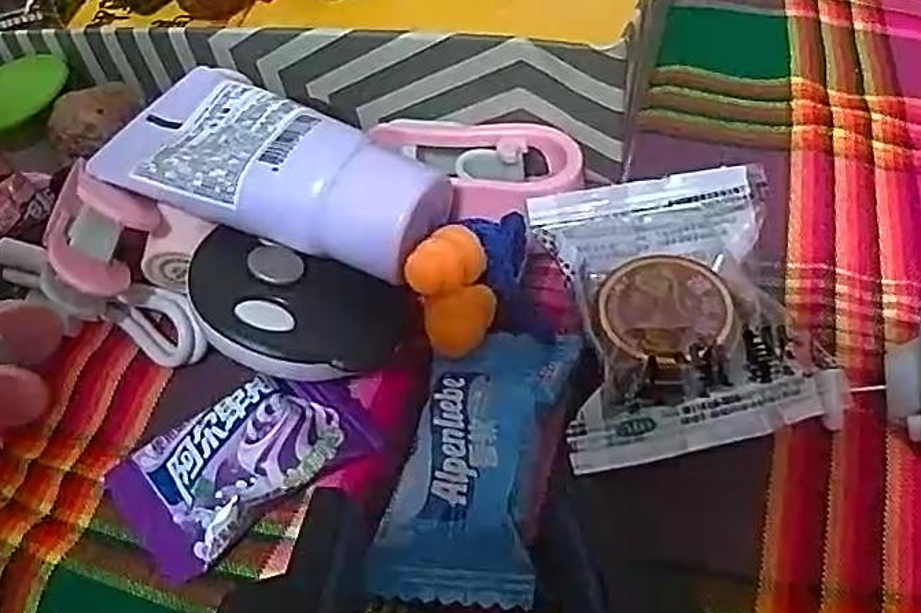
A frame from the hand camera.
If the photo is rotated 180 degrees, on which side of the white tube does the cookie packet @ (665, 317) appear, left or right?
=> Left.
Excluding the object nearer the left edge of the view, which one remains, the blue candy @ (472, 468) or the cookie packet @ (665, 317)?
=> The cookie packet.
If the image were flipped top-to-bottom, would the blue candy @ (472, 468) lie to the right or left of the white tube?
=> Right.
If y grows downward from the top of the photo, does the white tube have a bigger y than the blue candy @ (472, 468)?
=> No.
